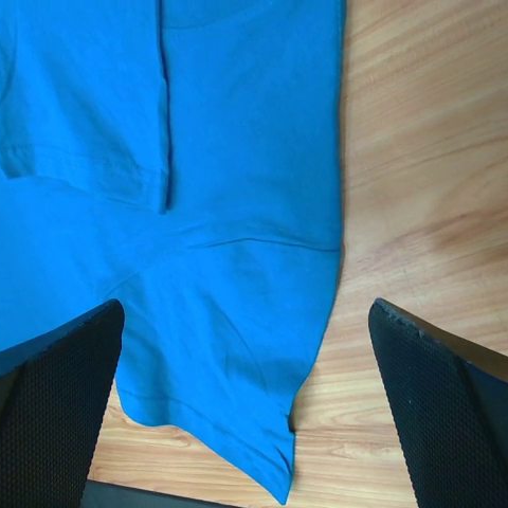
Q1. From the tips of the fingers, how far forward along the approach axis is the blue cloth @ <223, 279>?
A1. 6.1 centimeters.

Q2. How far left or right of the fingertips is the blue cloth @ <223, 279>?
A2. Left: 1.4 centimeters.

